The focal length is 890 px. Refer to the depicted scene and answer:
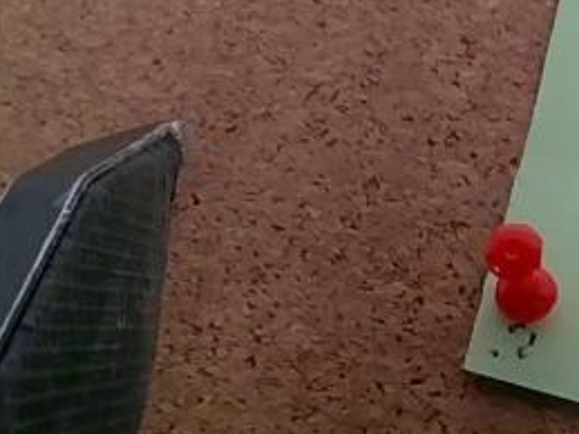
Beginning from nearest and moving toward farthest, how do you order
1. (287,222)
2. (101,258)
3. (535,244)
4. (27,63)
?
(101,258) < (535,244) < (287,222) < (27,63)

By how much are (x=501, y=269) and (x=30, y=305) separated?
0.057 m

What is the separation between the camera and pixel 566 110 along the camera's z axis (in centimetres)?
12.5

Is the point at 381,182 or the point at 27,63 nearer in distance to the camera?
the point at 381,182

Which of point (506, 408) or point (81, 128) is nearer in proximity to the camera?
point (506, 408)

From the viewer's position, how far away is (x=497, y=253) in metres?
0.103

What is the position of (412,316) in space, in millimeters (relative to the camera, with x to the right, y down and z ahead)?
(16, 13, 115)

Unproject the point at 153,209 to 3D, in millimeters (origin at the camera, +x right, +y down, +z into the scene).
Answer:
(-14, -1, 94)

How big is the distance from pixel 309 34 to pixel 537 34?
3.7 centimetres

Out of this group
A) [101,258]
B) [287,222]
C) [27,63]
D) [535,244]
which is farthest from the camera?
[27,63]

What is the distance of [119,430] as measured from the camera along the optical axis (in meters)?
0.082

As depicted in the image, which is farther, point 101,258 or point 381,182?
point 381,182

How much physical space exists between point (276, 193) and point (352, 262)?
0.053ft

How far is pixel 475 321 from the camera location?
0.366 feet

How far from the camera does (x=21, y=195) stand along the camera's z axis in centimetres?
7.8

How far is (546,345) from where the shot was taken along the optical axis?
0.355ft

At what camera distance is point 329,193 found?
127 mm

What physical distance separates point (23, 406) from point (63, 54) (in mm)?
97

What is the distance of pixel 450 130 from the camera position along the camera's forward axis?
128mm

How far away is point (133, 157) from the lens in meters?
0.090

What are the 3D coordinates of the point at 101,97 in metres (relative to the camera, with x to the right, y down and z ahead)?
(-0.030, -0.020, 0.144)

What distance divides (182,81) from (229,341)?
0.151 ft
